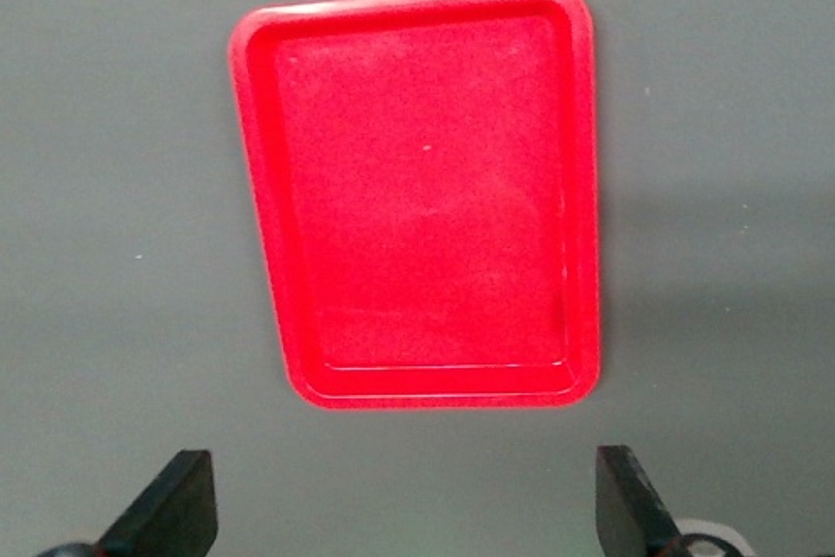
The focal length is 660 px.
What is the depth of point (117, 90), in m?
0.527
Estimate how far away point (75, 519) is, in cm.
67.7
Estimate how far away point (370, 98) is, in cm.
50.5
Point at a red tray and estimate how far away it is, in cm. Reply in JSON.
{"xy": [419, 122], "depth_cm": 50.7}
